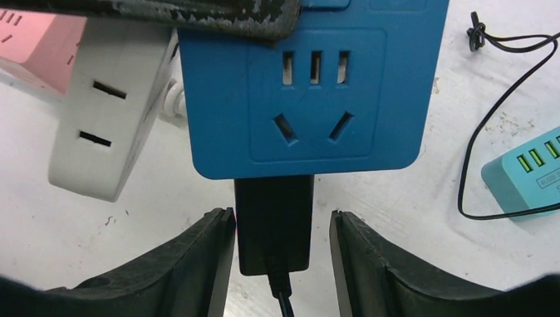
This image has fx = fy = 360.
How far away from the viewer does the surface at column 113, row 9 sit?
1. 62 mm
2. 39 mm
1. 62 mm
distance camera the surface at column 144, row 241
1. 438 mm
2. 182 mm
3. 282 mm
3. 282 mm
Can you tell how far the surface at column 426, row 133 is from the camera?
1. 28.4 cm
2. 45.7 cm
1. 28.4 cm
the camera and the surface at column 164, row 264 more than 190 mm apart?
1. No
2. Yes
1. No
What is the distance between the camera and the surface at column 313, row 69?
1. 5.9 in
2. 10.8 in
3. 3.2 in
3. 3.2 in
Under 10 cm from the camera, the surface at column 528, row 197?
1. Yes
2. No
2. No
